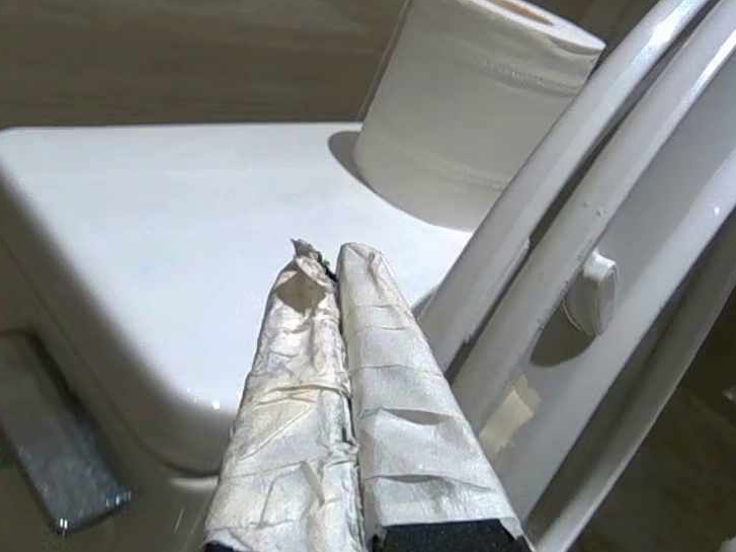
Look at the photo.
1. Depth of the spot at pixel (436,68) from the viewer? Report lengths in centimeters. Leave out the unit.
31
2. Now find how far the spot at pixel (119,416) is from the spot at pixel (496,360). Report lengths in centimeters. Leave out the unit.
12
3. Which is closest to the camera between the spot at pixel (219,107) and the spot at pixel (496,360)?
spot at pixel (496,360)
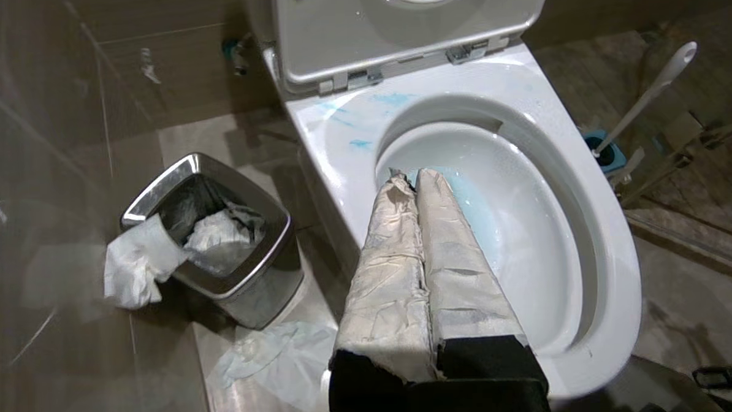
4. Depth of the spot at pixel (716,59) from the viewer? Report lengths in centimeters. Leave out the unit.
69
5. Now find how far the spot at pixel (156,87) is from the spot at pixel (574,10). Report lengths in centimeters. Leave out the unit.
110
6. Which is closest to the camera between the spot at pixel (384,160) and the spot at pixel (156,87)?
spot at pixel (384,160)
